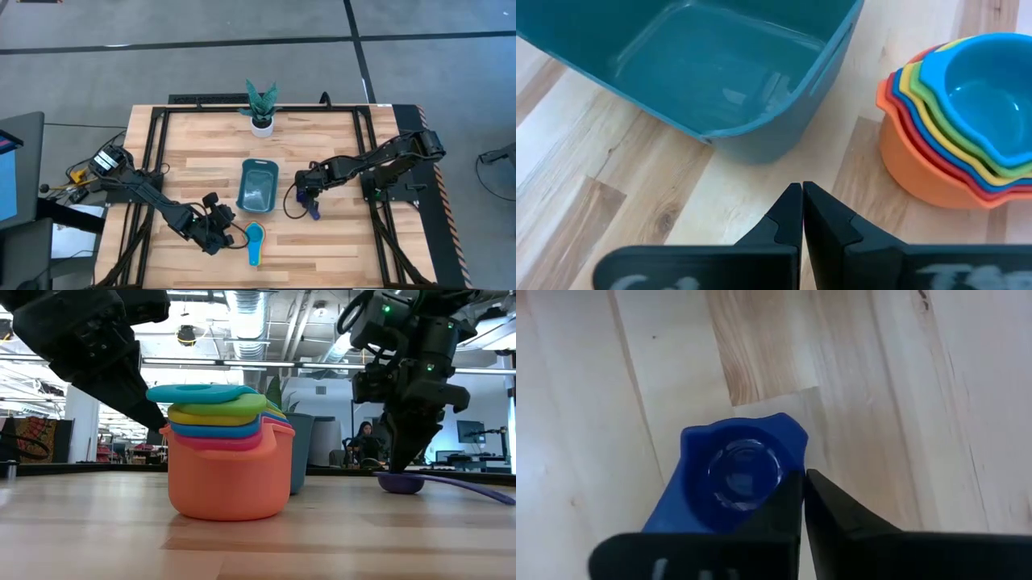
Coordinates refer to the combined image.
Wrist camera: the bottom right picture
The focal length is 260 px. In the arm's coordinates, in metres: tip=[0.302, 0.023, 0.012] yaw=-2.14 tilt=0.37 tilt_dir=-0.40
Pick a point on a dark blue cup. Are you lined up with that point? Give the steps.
Dark blue cup: at (730, 479)
Where the gripper would land: (801, 474)
Gap right in the picture ≈ -0.033 m
Gap up in the picture ≈ -0.002 m
Picture right, in the arm's axes = (cos(yaw), sin(yaw)) = (cos(-2.14), sin(-2.14)) = (-0.539, -0.842)
Picture up, in the arm's axes = (-sin(yaw), cos(yaw)) = (0.842, -0.539)
Move = gap right × picture right + gap up × picture up = -0.033 × (-0.539, -0.842) + (-0.002) × (0.842, -0.539) = (0.016, 0.029) m
Target = tip + move = (0.302, 0.023) + (0.016, 0.029) = (0.318, 0.052) m
Length of the move = √(0.016² + 0.029²) = 0.033 m
Lined up (within 0.02 m)? 0.033 ≥ 0.02, so no
